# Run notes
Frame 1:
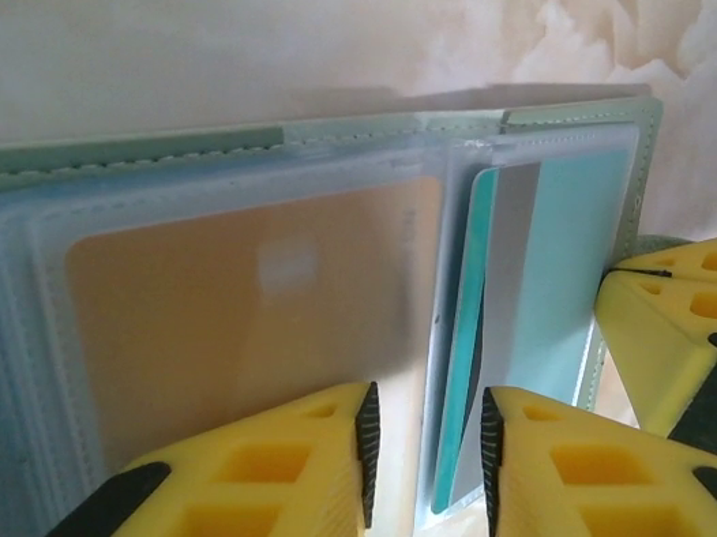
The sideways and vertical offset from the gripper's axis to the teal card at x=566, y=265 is 34mm to the right and 2mm up.
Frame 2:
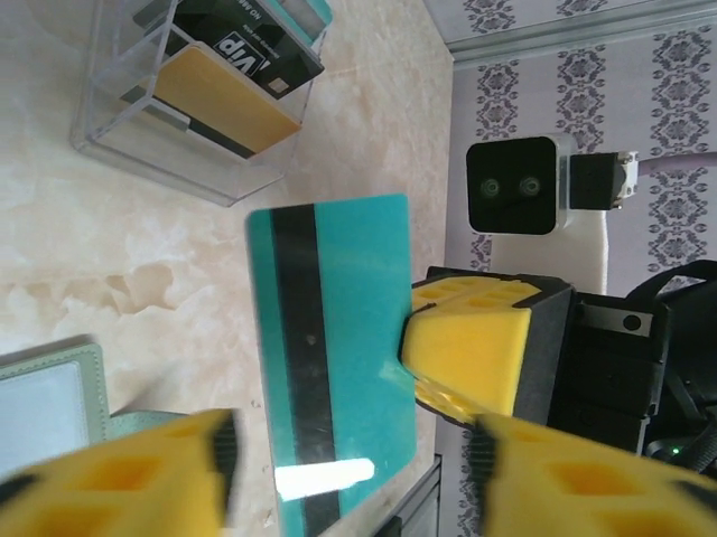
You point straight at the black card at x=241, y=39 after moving 59mm to the left and 81mm up.
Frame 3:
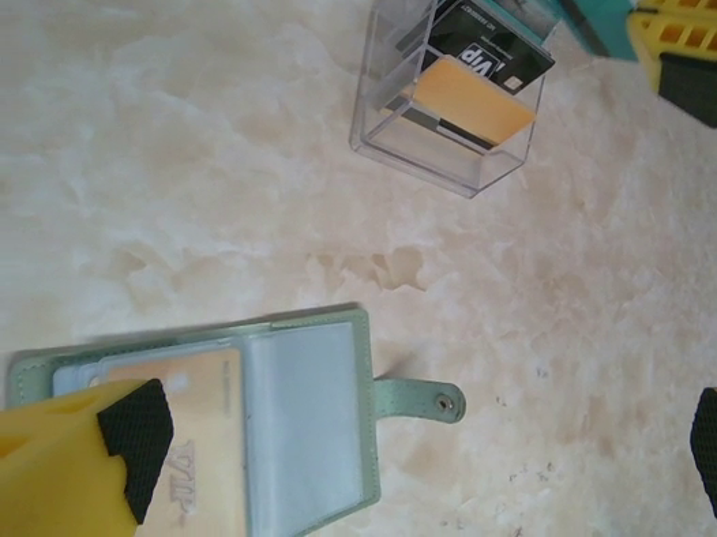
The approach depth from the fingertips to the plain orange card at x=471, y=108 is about 251mm.
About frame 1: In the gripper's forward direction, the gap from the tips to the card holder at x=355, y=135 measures 18mm.
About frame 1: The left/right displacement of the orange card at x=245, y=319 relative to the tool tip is 30mm to the left.
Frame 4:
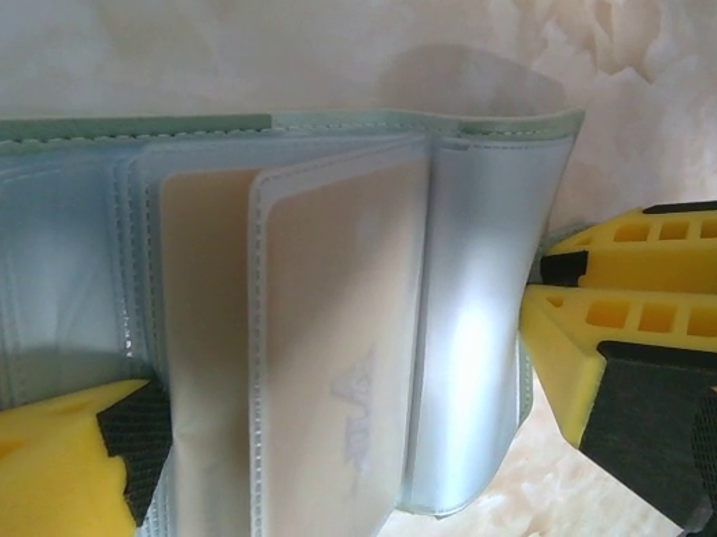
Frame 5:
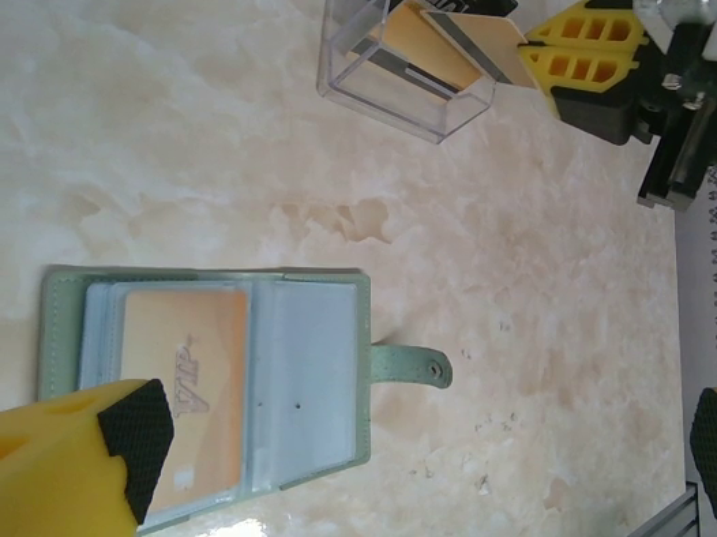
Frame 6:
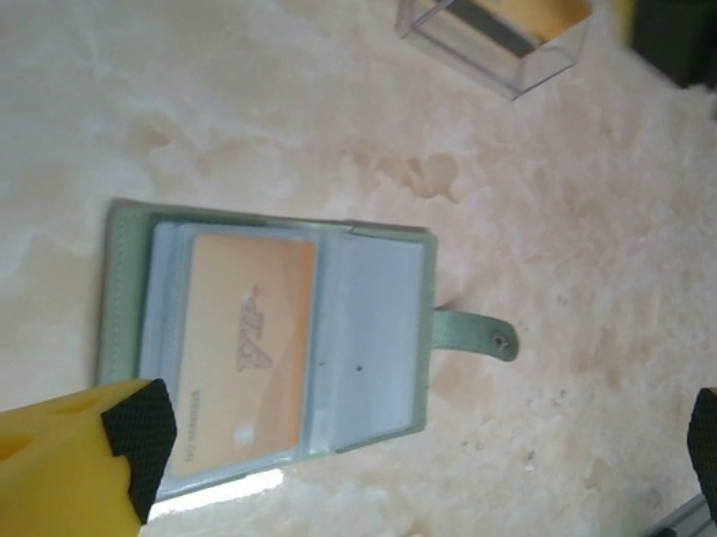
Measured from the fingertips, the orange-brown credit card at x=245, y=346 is 135mm away.
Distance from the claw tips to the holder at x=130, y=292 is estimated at 138mm.
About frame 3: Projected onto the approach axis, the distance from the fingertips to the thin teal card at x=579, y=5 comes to 232mm.
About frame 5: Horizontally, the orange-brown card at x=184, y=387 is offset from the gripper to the left.
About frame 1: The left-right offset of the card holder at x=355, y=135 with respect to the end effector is 13mm to the left.
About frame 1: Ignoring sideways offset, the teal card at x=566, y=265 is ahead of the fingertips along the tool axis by 46mm.
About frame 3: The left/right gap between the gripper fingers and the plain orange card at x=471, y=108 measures 24mm to the right.
